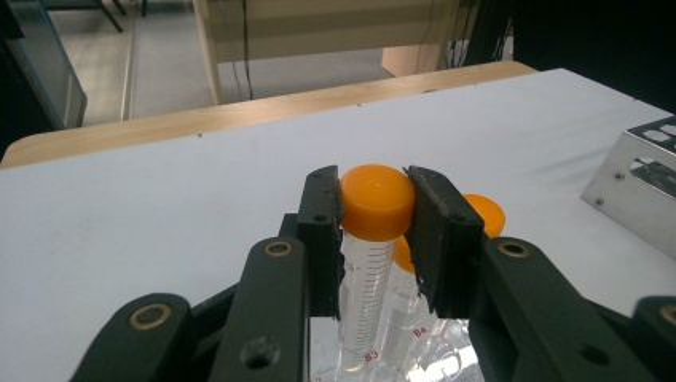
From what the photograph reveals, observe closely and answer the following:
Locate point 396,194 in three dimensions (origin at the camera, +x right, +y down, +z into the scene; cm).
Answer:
(1.6, 0.1, 9.6)

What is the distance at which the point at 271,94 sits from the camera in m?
1.964

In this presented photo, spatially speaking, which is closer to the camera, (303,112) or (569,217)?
(569,217)

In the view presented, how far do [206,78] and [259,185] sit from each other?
2100 mm

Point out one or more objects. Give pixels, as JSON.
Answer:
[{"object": "clear graduated tube", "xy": [362, 296]}]

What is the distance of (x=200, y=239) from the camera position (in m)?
0.269

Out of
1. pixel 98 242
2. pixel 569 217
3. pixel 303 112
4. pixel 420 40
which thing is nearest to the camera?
pixel 98 242

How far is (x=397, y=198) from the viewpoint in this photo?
3.76 inches

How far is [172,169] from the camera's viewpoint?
1.090 feet

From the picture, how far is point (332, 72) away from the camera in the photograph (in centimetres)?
226.6

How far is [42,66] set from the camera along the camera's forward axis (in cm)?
123.8

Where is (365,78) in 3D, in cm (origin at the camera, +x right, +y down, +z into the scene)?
(18.0, -71.8, 220.7)

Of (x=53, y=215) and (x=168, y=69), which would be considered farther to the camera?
(x=168, y=69)

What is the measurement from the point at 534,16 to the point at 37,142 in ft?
5.041

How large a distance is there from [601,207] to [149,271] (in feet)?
1.255

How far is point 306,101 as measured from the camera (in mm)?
497

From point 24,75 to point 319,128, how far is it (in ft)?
3.895

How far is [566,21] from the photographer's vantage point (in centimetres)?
117.6
